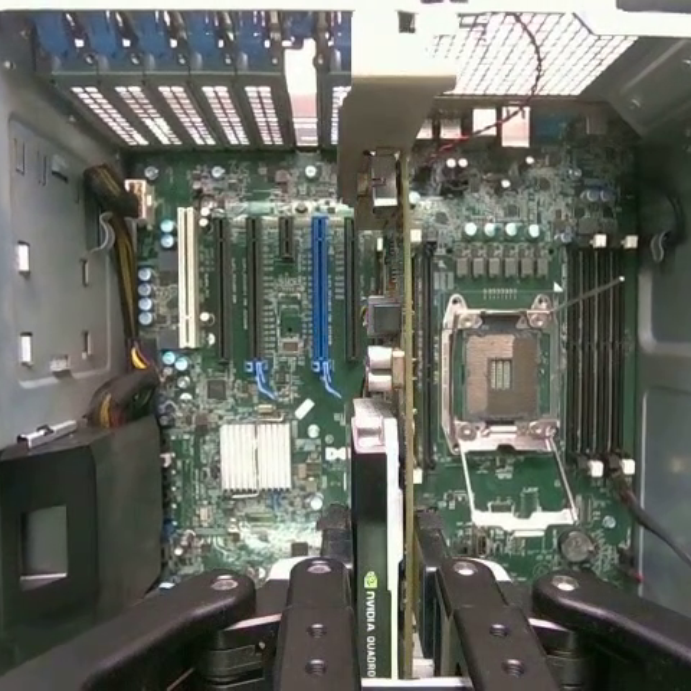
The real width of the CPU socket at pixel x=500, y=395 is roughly 7.4 centimetres.
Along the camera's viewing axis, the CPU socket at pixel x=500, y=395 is 36.5 centimetres out.
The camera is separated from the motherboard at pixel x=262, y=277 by 35.8 centimetres.
